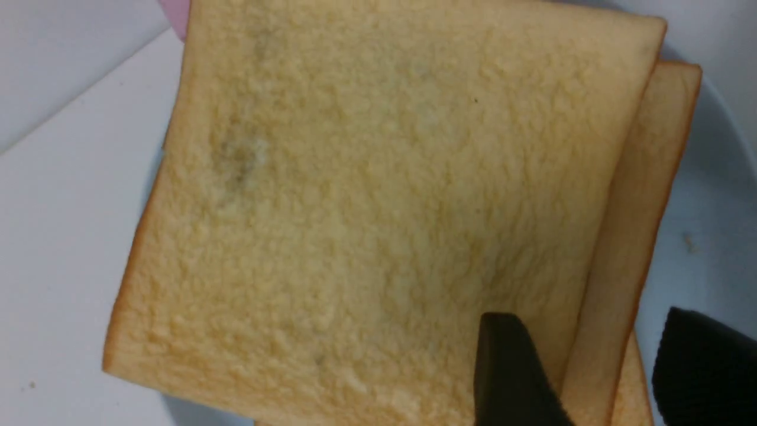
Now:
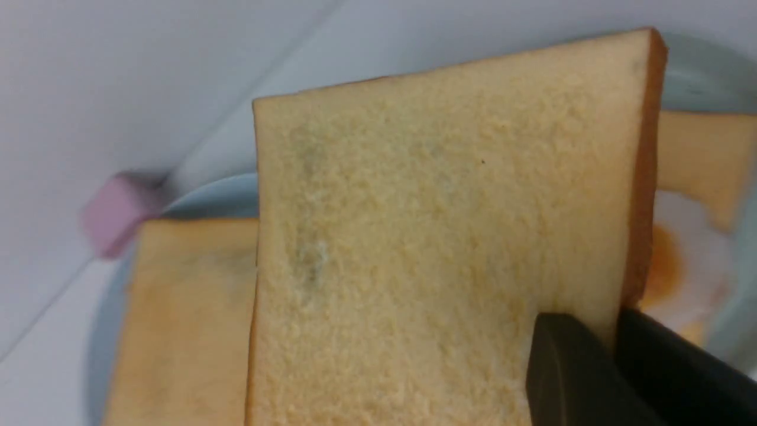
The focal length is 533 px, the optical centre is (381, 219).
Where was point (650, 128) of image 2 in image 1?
moved
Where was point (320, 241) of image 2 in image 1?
moved
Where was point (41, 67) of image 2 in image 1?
out of view
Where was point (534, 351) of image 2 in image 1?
on the gripper
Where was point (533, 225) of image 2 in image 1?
moved
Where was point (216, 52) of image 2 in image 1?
out of view
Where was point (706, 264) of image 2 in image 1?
out of view
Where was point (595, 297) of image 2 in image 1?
moved
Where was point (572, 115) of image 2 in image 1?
moved
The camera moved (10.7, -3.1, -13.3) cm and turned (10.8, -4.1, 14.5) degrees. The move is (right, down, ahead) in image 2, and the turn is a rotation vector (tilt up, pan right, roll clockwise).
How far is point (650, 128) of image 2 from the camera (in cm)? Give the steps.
Same point in image 1: it moved, so can't triangulate
Estimated depth ~ 11.4 cm
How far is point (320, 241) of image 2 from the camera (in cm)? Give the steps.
Same point in image 1: it moved, so can't triangulate
Estimated depth ~ 14.4 cm
